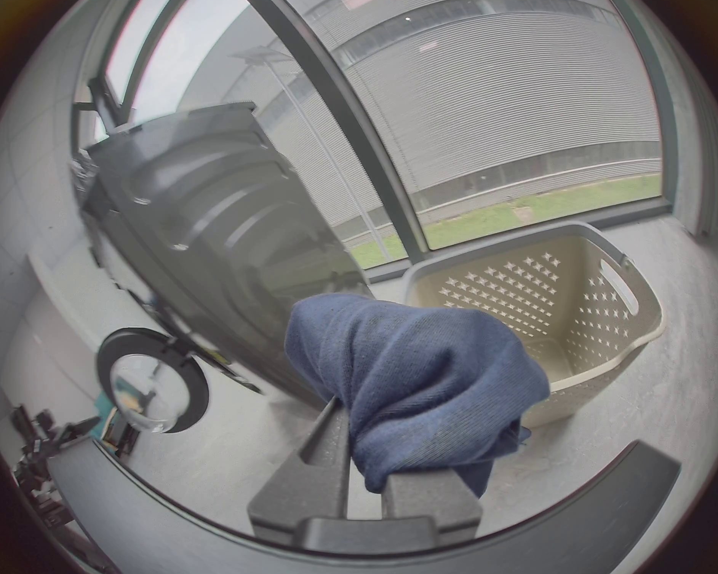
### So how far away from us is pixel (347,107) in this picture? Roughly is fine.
0.47 metres

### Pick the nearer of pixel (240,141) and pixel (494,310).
pixel (240,141)

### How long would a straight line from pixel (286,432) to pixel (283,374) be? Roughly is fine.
0.54 metres

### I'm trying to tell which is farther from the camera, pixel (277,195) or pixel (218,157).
pixel (277,195)

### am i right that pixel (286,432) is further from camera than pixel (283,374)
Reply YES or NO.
YES

